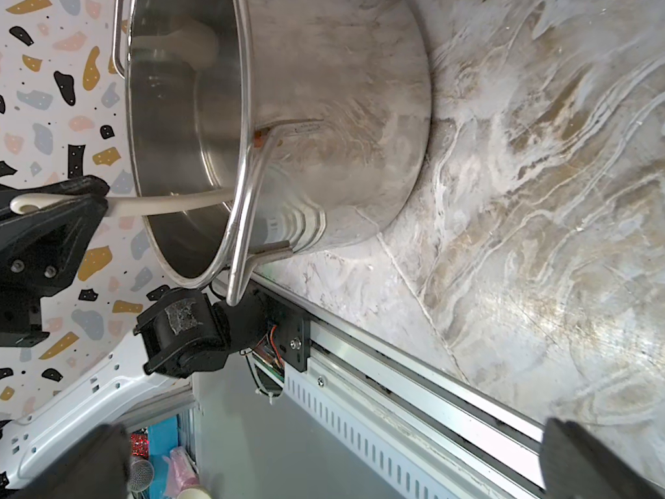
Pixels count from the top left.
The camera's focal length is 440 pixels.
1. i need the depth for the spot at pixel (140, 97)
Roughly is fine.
Estimated at 0.41 meters.
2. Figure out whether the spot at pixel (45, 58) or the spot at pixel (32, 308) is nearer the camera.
Pretty sure it's the spot at pixel (32, 308).
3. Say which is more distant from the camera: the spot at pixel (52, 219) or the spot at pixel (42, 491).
The spot at pixel (52, 219) is the farther one.
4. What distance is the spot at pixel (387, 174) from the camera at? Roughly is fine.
Roughly 0.32 meters from the viewpoint.
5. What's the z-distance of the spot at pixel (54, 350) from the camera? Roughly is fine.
0.75 meters or so.
